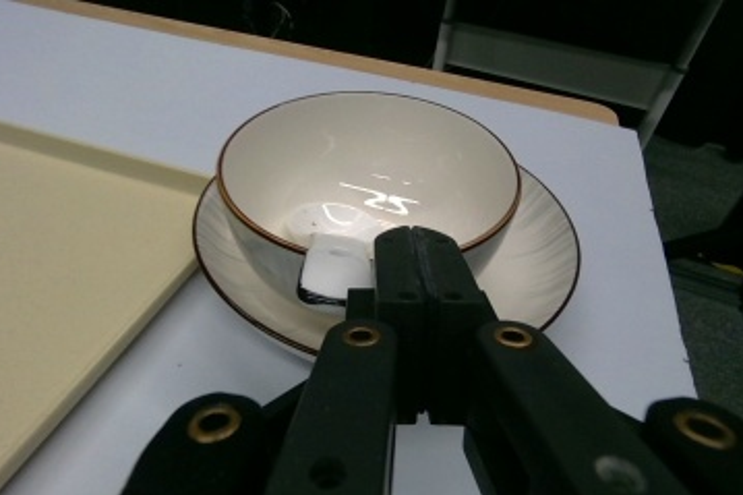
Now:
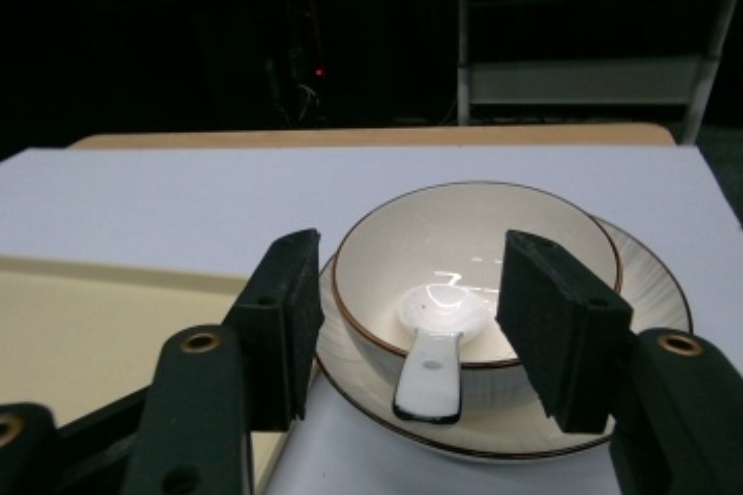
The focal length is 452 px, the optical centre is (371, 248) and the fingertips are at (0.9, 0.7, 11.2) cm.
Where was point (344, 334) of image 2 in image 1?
[227, 228]
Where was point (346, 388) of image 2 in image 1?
[220, 282]
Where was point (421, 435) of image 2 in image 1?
[289, 338]
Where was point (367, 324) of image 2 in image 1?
[256, 220]
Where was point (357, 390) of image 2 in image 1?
[231, 285]
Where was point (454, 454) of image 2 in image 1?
[310, 358]
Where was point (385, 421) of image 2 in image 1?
[257, 321]
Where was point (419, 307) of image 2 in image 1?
[308, 224]
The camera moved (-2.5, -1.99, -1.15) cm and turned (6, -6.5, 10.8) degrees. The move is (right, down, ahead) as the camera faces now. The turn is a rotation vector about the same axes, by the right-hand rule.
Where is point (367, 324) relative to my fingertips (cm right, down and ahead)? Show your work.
In image 1: (256, 220)
Lens distortion: small
Corrected for the turn = (256, 220) rotated by (-6, 6.5, -10.8) degrees = (310, 284)
Disparity in x = 310 - 367 = -57 px
Pixels from centre = 310 - 371 = -61 px
Depth = (focal length * move right - pixels from centre * move ahead) / disparity = (452 * (-2.5) - (-61) * (-1.15)) / (-57) = (-1130 - 70.15) / (-57) = -1200.15 / (-57) = 21.1 cm
Right of the camera = (x - centre x) * depth / focal length = (367 - 371) * 21.1 / 452 = -0.2 cm
Down from the camera = (y - centre y) * depth / focal length = (324 - 248) * 21.1 / 452 = 3.5 cm
Offset = (right, down, depth) - fingertips = (-0.2, 3.5, 21.1) - (0.9, 0.7, 11.2) = (-1.1, 2.8, 9.9) cm
Between the fingers? no
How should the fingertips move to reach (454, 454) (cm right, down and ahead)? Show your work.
In image 1: (310, 358)
Lens distortion: small
Corrected for the turn = (310, 358) rotated by (-6, 6.5, -10.8) degrees = (387, 414)
Disparity in x = 387 - 454 = -67 px
Pixels from centre = 387 - 371 = 16 px
Depth = (focal length * move right - pixels from centre * move ahead) / disparity = (452 * (-2.5) - 16 * (-1.15)) / (-67) = (-1130 - (-18.4)) / (-67) = -1111.6 / (-67) = 16.6 cm
Right of the camera = (x - centre x) * depth / focal length = (454 - 371) * 16.6 / 452 = 3.0 cm
Down from the camera = (y - centre y) * depth / focal length = (454 - 248) * 16.6 / 452 = 7.6 cm
Offset = (right, down, depth) - fingertips = (3.0, 7.6, 16.6) - (0.9, 0.7, 11.2) = (2.1, 6.9, 5.4) cm
Between the fingers? no
